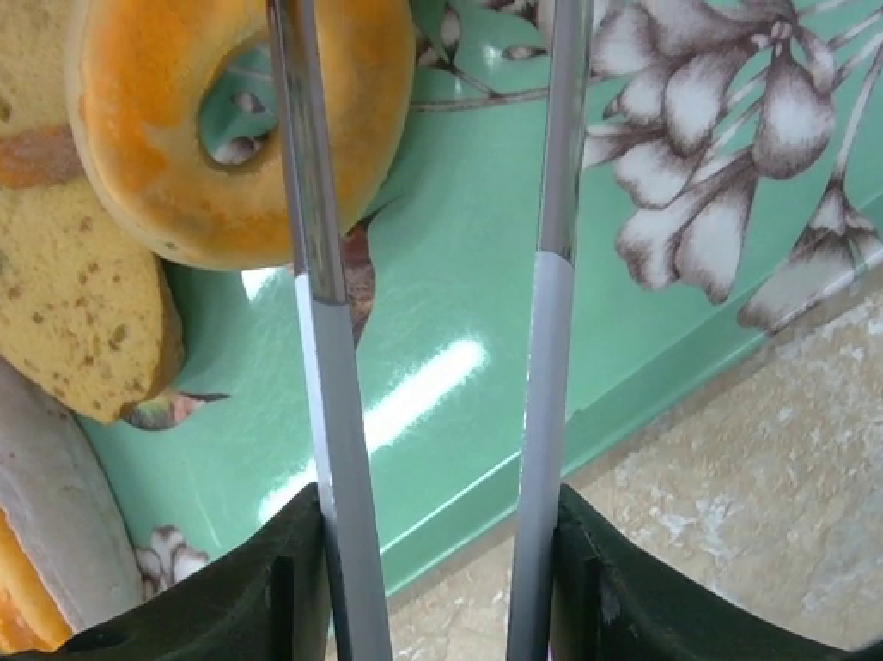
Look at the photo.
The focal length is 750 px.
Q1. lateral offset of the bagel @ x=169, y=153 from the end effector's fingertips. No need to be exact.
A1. 66 mm left

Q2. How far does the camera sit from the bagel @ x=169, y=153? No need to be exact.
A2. 177 mm

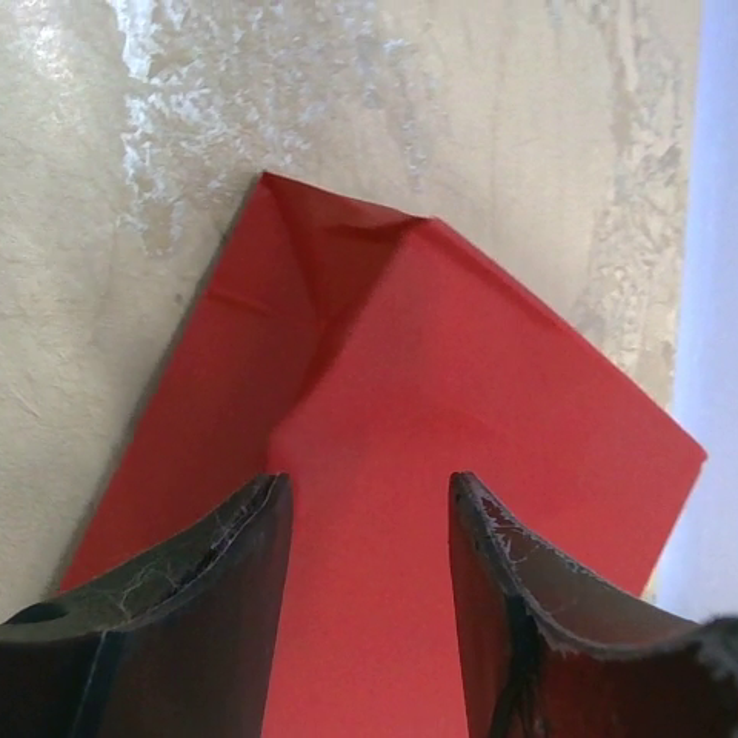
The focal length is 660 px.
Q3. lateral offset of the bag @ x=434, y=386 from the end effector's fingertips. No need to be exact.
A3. 17 mm right

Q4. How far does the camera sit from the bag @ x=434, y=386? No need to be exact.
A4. 198 mm

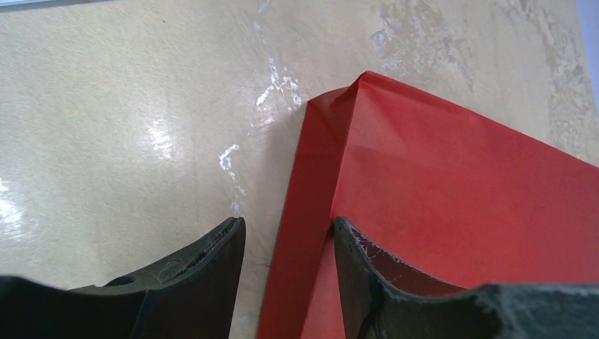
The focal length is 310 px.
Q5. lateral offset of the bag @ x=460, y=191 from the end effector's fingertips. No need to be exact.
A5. 104 mm right

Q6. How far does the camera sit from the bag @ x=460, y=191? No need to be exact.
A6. 187 mm

